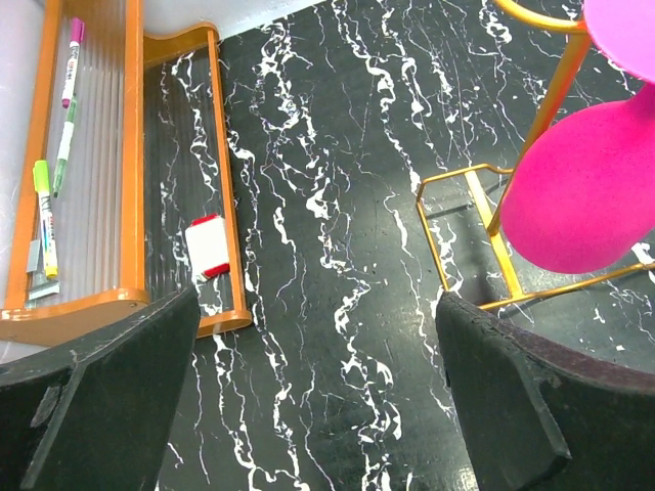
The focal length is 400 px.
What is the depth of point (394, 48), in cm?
57.0
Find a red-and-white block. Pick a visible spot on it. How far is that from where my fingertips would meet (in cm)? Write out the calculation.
Where the fingertips would meet: pixel (315, 299), depth ≈ 14.9 cm
Red-and-white block: pixel (206, 234), depth ≈ 50.9 cm
Forward = object depth - fingertip depth = 50.9 - 14.9 = 36.0 cm
Right of the fingertips ≈ -14.2 cm
Down from the fingertips ≈ -3.6 cm
Straight-line distance = sqrt(forward^2 + right^2 + down^2) = sqrt(36.0^2 + (-14.2)^2 + (-3.6)^2) = 38.9 cm
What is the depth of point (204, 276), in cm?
49.9
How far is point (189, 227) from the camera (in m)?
0.520
